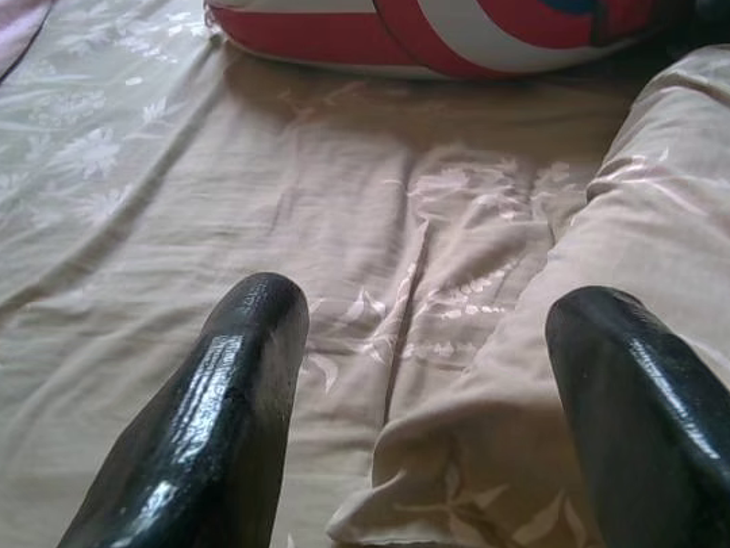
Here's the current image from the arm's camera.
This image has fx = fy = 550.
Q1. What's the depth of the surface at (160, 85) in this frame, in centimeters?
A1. About 73.3 centimeters.

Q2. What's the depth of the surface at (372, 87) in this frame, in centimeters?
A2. About 71.6 centimeters.

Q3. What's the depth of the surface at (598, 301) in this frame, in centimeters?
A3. About 9.1 centimeters.

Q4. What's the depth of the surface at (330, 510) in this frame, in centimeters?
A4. About 36.5 centimeters.

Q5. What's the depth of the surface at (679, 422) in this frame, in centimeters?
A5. About 6.2 centimeters.

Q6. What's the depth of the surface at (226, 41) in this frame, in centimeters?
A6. About 80.5 centimeters.

